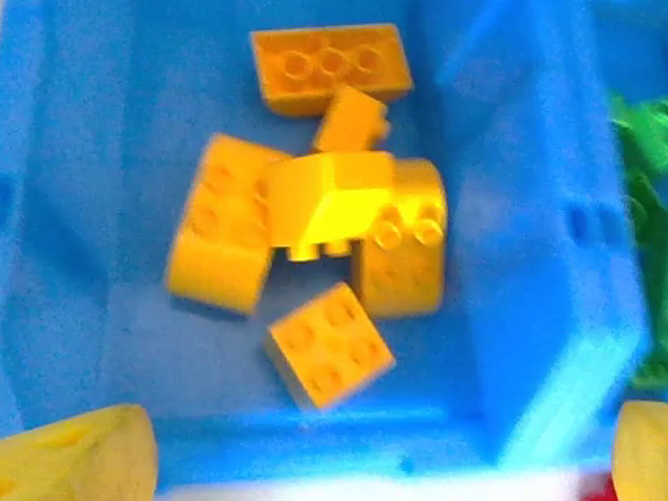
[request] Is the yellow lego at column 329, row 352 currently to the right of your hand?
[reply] no
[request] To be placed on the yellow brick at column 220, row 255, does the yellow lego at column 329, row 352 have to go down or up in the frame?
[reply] up
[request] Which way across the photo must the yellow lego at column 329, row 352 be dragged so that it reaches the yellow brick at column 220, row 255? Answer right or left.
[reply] left
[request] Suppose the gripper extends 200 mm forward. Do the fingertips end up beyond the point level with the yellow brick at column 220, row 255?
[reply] yes
